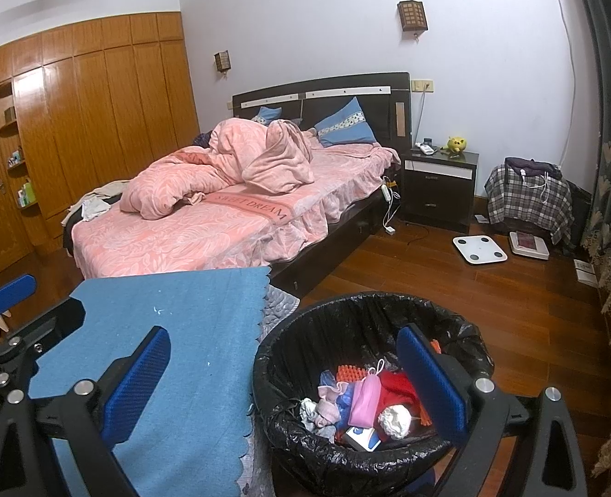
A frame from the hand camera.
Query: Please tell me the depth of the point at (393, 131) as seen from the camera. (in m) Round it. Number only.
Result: 1.9
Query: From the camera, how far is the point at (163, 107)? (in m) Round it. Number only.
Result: 2.9
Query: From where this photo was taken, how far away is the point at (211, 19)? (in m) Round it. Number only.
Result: 2.4
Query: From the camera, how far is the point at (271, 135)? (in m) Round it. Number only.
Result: 1.2
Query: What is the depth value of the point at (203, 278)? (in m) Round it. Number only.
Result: 0.6
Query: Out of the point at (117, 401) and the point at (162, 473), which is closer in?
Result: point at (117, 401)
